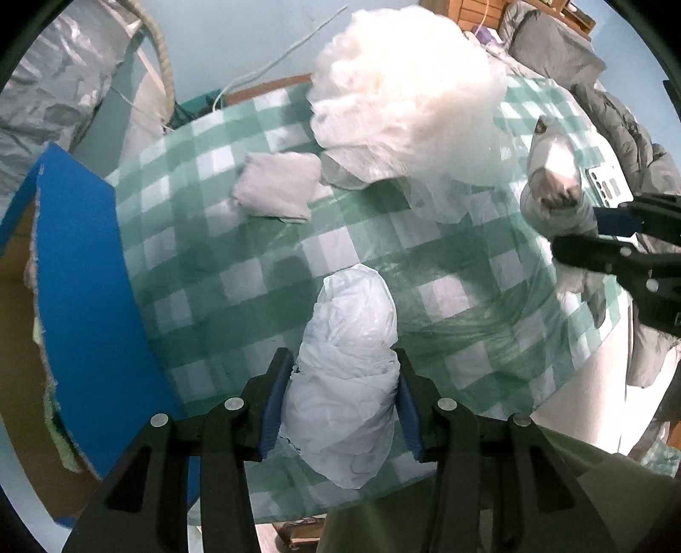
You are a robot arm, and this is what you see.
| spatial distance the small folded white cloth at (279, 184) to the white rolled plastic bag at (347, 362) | 4.7 inches |
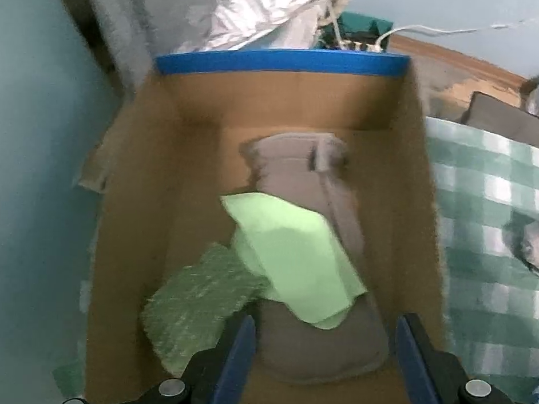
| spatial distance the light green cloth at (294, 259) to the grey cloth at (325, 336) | 2.6 inches |
